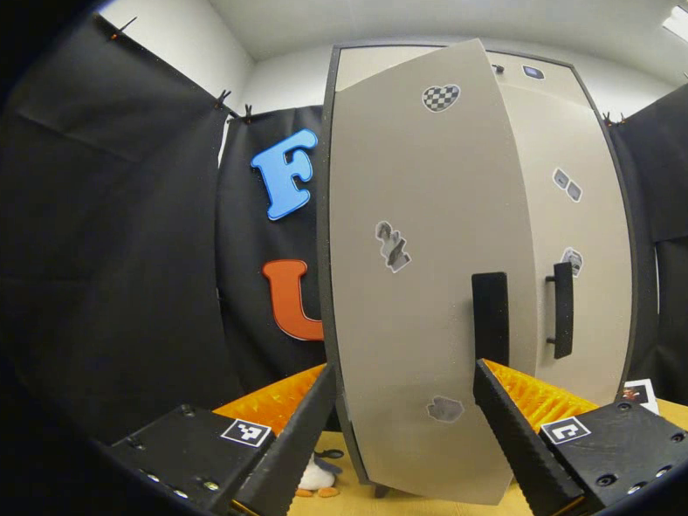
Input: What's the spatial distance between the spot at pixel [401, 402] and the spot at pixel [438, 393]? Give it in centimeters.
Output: ~5.8 cm
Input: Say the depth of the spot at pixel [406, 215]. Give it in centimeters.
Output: ~31.7 cm
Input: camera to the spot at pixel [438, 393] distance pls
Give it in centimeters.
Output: ~28.8 cm
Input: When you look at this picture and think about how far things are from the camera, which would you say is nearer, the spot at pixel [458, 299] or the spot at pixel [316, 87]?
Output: the spot at pixel [458, 299]
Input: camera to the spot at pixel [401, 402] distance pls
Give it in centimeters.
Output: ~31.7 cm
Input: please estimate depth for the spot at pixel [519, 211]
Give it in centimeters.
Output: ~23.5 cm
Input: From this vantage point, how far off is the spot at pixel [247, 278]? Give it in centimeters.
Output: ~100.6 cm
